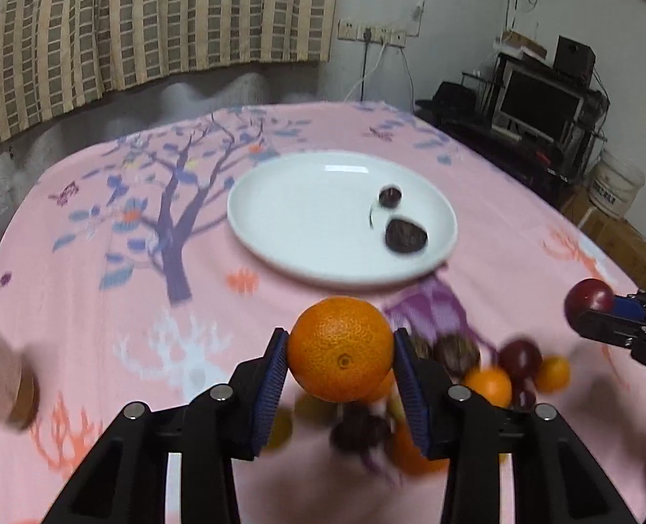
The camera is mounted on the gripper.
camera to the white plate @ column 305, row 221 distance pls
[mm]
335 millimeters.
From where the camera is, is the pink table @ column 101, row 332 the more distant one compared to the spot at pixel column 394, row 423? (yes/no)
Yes.
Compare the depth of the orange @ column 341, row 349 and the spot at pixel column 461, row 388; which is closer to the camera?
The spot at pixel column 461, row 388.
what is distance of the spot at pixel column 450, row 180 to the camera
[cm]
43.6 centimeters.
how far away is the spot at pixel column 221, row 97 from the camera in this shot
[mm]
931 millimeters.
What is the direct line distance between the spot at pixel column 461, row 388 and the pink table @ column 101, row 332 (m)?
0.275 meters.
